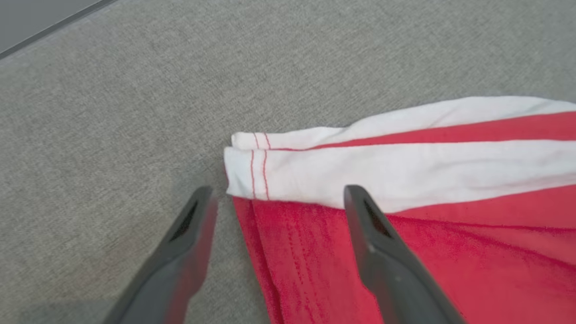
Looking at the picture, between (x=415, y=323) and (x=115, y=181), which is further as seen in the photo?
(x=115, y=181)

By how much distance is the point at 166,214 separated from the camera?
14.6cm

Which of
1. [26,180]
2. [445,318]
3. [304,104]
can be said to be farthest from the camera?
[304,104]

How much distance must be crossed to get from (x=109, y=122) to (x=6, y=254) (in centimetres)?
6.8

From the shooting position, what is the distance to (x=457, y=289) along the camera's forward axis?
0.152 metres

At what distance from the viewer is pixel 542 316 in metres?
0.151

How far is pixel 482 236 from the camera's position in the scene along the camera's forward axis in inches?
6.22

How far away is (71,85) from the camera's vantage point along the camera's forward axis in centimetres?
15.2

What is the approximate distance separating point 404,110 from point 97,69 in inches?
6.29

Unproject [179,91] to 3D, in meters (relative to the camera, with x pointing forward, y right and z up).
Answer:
(0.164, -0.053, 0.036)

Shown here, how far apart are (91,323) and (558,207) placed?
22.5 cm

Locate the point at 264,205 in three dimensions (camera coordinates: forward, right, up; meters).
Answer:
(0.152, -0.010, -0.020)

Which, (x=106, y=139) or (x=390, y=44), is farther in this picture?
(x=390, y=44)

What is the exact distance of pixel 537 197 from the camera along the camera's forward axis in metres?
0.162

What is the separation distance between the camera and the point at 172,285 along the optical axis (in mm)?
71

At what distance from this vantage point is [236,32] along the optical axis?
18.1 centimetres

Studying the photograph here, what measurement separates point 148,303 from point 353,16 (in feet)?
0.650

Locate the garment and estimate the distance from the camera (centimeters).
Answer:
[494,217], 15.7 centimeters
